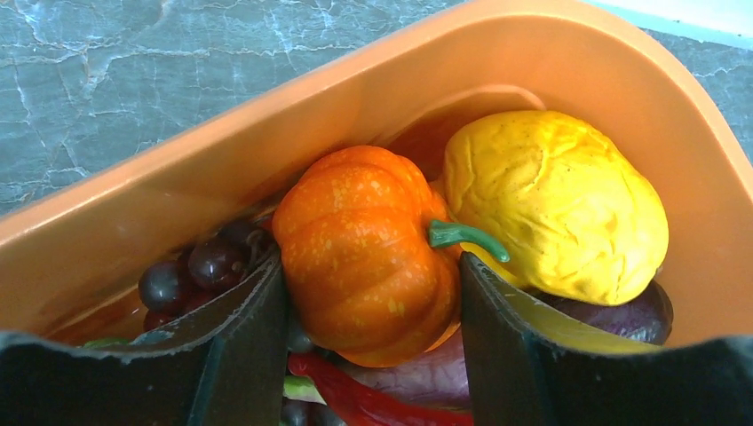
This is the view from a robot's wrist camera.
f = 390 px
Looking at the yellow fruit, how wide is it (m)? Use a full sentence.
To fit around the yellow fruit, the fingers should spread 0.081m.
